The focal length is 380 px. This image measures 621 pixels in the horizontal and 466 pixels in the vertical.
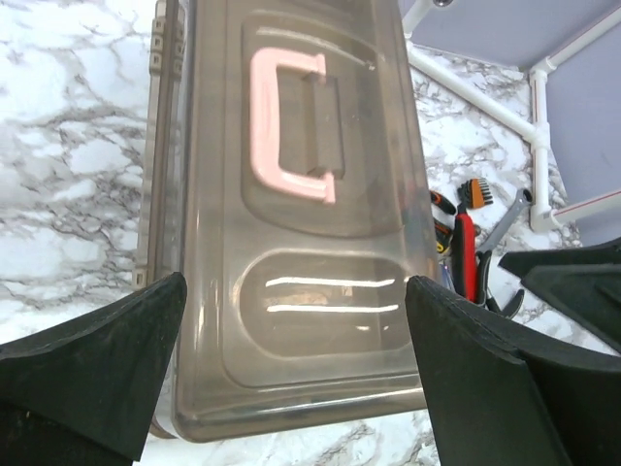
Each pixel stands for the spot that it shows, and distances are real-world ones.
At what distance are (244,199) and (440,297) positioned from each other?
5.86 inches

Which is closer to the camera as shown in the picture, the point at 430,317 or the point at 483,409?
the point at 483,409

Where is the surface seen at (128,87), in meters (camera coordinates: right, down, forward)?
(-0.216, -0.175, 0.440)

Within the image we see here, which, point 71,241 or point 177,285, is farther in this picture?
point 71,241

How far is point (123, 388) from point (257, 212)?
0.475ft

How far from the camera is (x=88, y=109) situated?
414 mm

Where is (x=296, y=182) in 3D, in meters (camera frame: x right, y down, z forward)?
(-0.011, -0.037, 0.251)

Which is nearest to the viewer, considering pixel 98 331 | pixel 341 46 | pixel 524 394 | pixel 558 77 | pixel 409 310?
pixel 524 394

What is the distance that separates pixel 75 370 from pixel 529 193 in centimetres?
77.9

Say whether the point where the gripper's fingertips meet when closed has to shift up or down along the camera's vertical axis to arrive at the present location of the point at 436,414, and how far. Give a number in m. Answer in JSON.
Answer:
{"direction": "down", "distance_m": 0.035}

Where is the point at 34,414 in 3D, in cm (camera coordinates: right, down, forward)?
(-5.1, 3.2, 6.9)

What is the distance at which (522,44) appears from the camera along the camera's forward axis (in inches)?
29.81

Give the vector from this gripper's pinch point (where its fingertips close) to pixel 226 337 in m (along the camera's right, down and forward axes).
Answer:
(-0.040, 0.035, 0.055)

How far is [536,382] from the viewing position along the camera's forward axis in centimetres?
6.4

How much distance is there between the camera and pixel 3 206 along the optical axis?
0.36m

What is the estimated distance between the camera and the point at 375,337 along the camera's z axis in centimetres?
24.9

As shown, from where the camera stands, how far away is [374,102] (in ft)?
1.00

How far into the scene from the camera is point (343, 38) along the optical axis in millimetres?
308

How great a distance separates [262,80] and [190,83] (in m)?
0.05

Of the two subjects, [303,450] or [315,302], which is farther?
[303,450]

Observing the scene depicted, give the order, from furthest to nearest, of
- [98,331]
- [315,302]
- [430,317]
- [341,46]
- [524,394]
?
[341,46]
[315,302]
[430,317]
[98,331]
[524,394]

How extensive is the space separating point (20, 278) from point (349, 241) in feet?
1.02

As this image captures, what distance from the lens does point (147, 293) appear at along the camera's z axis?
120 mm

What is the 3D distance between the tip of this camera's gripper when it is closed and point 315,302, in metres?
0.09

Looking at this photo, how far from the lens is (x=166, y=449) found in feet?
1.18

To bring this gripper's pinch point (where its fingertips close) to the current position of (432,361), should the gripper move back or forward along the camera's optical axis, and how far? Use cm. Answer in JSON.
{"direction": "back", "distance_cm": 3.2}

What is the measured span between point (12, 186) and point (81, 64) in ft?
0.53
